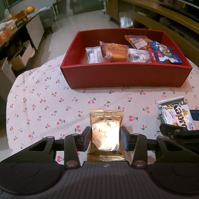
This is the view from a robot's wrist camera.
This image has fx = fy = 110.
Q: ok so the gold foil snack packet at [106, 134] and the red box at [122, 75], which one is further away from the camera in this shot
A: red box
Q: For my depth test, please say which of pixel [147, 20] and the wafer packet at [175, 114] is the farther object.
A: pixel [147, 20]
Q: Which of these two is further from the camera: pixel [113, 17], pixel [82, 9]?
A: pixel [82, 9]
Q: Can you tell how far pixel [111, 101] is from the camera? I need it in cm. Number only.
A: 23.9
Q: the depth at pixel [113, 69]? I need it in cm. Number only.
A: 21.5
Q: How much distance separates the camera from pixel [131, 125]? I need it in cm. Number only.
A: 20.6
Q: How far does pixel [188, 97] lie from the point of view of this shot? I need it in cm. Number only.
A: 22.2
